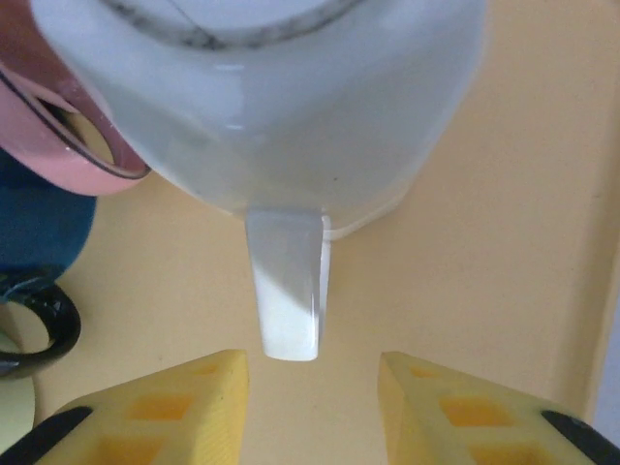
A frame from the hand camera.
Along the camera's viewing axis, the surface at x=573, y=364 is 0.137 metres out.
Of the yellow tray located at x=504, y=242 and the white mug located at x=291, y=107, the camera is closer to the white mug.
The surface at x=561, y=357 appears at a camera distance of 0.138 metres.
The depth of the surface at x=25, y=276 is 0.138 metres.
